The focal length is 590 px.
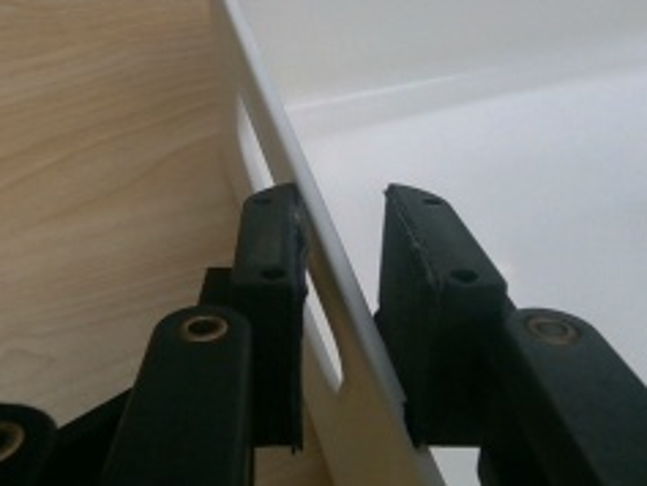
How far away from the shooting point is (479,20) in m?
0.235

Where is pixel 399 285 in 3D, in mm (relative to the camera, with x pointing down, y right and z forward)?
(6, 11, 90)

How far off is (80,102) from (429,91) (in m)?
0.140

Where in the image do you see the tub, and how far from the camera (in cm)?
[552,165], 23.3 cm

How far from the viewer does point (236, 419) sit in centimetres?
5.9

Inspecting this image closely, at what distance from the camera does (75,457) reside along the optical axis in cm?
6.4

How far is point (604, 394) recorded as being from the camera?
6.3 cm

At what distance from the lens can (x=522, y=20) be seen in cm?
24.2

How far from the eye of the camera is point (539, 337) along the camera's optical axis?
7.2cm

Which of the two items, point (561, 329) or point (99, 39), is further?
point (99, 39)

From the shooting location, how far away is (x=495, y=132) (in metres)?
0.237

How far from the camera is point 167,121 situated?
0.223 m

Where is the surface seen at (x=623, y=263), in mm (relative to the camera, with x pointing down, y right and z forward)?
(7, 105, 214)

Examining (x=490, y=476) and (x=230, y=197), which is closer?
(x=490, y=476)

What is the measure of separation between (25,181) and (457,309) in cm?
17.8

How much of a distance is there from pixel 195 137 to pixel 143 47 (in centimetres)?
5.5

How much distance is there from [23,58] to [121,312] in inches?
4.92

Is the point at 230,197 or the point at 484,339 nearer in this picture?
the point at 484,339
